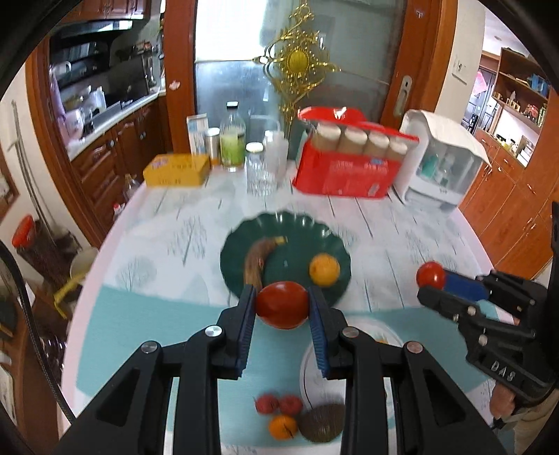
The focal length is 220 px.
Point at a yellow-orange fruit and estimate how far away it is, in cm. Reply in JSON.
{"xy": [324, 270], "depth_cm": 35.3}
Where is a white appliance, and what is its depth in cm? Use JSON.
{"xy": [440, 165], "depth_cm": 47.6}
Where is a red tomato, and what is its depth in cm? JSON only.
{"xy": [282, 305], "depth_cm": 11.2}
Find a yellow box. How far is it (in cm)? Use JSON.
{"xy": [176, 170], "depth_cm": 51.3}
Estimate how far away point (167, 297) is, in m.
0.338
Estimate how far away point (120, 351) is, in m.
0.253
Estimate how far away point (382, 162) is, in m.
0.473
